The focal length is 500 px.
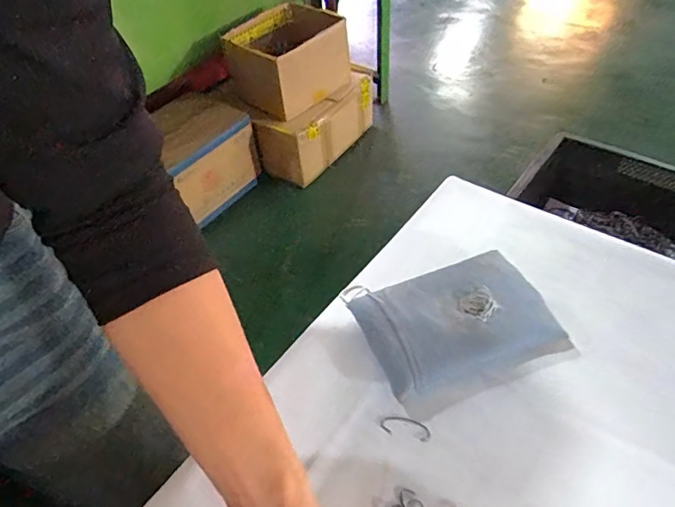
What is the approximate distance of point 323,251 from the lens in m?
1.611

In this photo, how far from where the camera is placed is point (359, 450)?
40.2 centimetres

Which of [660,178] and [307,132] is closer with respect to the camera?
[660,178]

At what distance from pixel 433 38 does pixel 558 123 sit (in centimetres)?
87.8

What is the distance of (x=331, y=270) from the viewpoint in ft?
5.235

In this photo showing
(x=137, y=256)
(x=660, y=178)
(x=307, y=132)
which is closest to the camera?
(x=137, y=256)

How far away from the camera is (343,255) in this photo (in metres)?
1.594

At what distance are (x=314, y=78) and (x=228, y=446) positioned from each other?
129.4cm

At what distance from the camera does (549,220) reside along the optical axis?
0.564 metres

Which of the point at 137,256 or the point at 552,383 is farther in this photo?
the point at 552,383

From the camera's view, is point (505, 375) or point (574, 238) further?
point (574, 238)

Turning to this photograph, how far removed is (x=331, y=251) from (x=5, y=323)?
1244mm

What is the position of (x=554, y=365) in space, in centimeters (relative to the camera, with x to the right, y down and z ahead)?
(19.0, 9.8, 44.0)

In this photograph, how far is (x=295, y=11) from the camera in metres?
1.510

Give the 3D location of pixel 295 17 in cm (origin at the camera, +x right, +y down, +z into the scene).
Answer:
(-12.5, -71.0, 150.9)

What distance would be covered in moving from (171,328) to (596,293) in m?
0.402

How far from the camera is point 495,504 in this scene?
0.368 metres

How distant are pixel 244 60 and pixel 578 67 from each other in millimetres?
1433

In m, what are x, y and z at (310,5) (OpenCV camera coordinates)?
(-0.083, -0.763, 1.543)

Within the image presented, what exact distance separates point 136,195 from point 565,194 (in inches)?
27.71

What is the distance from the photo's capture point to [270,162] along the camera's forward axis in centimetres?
154.0

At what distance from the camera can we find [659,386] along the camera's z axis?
425 millimetres

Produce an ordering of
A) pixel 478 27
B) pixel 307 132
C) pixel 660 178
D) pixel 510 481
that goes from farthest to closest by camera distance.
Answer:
pixel 478 27 > pixel 307 132 > pixel 660 178 > pixel 510 481
